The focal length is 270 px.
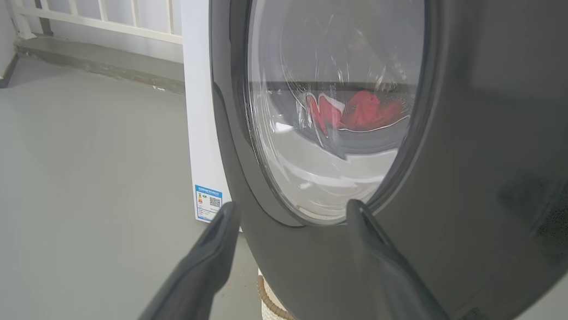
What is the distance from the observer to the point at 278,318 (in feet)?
1.366

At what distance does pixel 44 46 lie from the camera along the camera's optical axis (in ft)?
3.558

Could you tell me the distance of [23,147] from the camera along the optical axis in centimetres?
79.8

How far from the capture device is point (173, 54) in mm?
1105

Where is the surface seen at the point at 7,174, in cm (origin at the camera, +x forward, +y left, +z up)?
(70.3, 74.3, -3.8)

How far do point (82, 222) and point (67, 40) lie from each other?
942 mm

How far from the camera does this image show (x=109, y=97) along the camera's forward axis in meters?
1.064

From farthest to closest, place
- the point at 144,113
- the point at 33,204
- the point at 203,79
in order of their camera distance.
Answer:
the point at 144,113 → the point at 33,204 → the point at 203,79

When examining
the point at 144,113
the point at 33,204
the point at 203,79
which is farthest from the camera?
the point at 144,113

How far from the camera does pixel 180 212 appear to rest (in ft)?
2.319

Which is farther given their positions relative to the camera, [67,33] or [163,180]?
[67,33]

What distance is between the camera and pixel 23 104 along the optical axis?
95.6 cm

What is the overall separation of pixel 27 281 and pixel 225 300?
0.376 m

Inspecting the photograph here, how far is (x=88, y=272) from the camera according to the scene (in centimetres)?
53.5

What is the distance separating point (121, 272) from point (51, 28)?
115.5cm

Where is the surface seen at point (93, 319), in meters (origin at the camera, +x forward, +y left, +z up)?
(0.463, 0.339, -0.283)

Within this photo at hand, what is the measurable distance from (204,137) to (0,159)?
0.679 m

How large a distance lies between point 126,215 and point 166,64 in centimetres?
70.1

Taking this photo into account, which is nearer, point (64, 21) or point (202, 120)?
point (202, 120)

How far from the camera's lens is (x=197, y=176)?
60.1cm

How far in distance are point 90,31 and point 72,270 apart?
1.008 metres

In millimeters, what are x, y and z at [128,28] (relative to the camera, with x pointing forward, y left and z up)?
(995, 573, 485)

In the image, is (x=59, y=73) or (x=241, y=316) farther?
(x=59, y=73)
